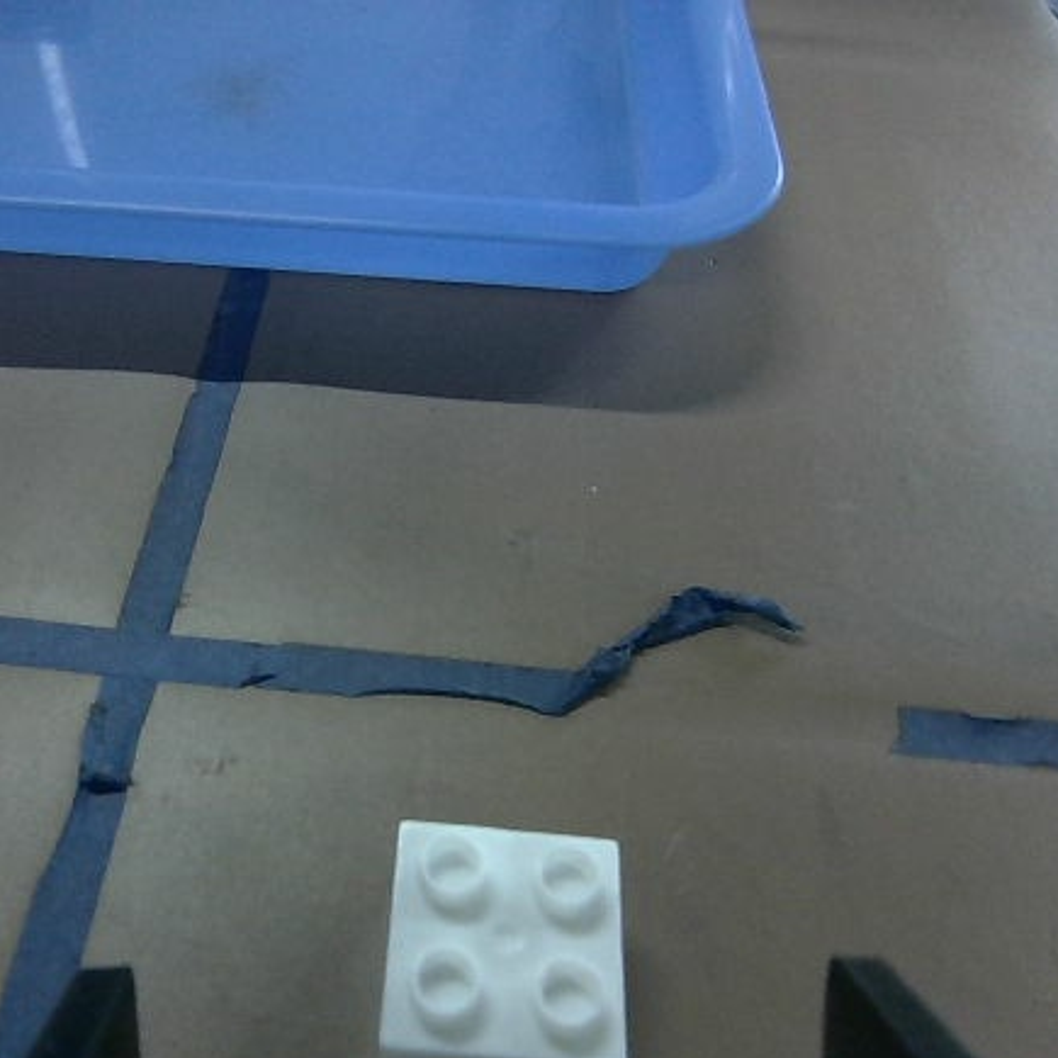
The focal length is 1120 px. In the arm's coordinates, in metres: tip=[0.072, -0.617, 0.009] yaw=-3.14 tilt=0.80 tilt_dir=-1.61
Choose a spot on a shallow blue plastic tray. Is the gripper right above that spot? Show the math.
Shallow blue plastic tray: pixel (546, 144)
Going straight down, the gripper lands at: (477, 998)
Gap right in the image: about 0.031 m
Gap up in the image: about 0.231 m
Image right, in the arm's axes = (cos(yaw), sin(yaw)) = (cos(-3.14), sin(-3.14)) = (-1.000, -0.002)
Image up, in the arm's axes = (-sin(yaw), cos(yaw)) = (0.002, -1.000)
Move = gap right * image right + gap up * image up = 0.031 * (-1.000, -0.002) + 0.231 * (0.002, -1.000) = (-0.031, -0.231) m
Goal = tip + move = (0.072, -0.617) + (-0.031, -0.231) = (0.041, -0.848) m
Length of the move = sqrt((-0.031)^2 + (-0.231)^2) = 0.233 m
Lined up (within 0.02 m)? 0.233 >= 0.02, so no
